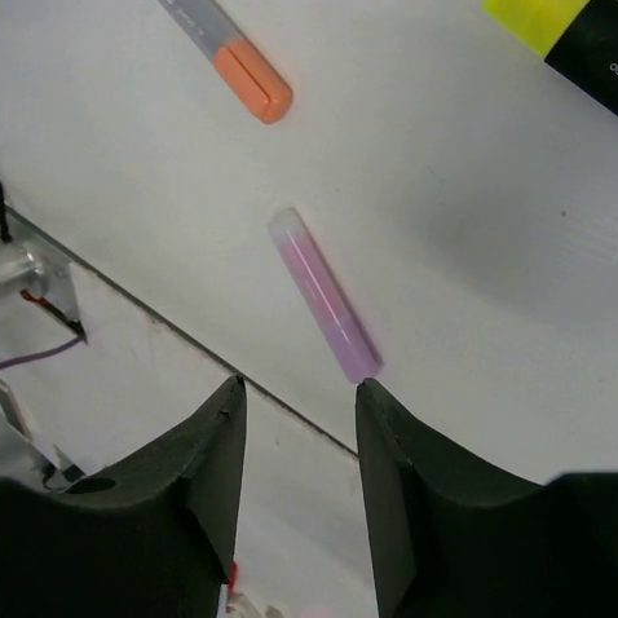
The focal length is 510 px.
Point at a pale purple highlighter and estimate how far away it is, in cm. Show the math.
Pixel: (336, 321)
Opposite edges: (308, 304), (337, 288)
Size in pixels = sqrt((337 - 308)**2 + (304 - 288)**2) = 33 px
Real size ~ 2.2 cm
Distance = focal length * real size / size in pixels = 510 * 2.2 / 33 = 34.0 cm
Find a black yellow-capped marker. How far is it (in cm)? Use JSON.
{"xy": [599, 42], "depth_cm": 17.1}
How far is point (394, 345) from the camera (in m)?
0.314
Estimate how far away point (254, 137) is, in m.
0.303
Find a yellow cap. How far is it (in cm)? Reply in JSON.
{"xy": [538, 20], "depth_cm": 17.9}
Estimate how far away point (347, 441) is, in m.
0.393
